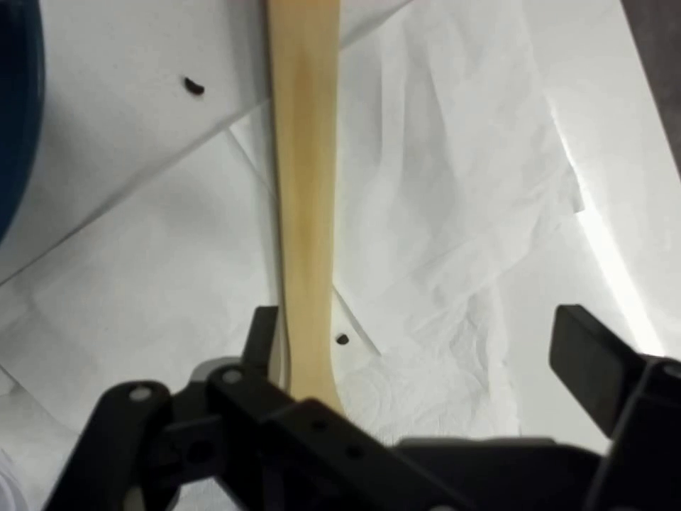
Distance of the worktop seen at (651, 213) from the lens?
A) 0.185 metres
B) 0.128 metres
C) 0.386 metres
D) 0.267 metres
D
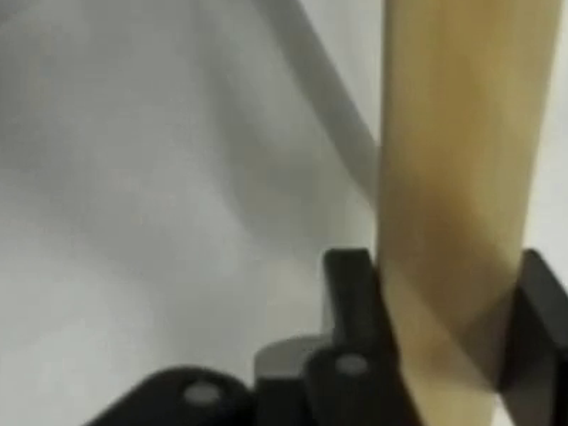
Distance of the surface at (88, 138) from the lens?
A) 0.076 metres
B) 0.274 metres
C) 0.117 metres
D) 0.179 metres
D
